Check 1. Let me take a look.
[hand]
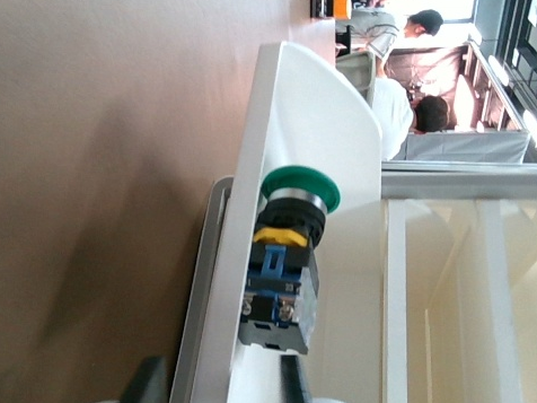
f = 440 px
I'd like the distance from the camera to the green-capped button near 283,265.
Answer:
0.178 m
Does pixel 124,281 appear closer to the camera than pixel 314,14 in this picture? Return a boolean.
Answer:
true
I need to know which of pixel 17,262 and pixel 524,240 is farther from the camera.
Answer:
pixel 524,240
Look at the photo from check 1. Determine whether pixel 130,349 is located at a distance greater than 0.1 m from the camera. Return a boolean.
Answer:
true
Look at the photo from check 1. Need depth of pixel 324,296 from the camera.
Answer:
0.342 m
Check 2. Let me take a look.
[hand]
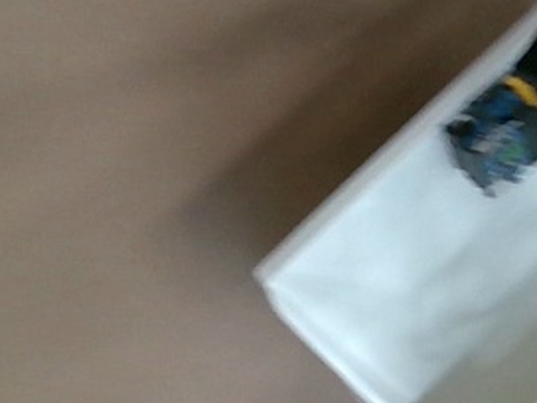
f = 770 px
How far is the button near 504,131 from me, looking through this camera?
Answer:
0.341 m
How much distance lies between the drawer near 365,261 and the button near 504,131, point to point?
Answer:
0.097 m
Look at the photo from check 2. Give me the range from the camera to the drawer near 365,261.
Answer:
0.388 m
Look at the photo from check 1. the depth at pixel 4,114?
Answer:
0.159 m
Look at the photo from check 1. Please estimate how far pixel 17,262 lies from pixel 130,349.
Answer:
0.105 m
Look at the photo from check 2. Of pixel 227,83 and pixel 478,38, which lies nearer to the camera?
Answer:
pixel 227,83
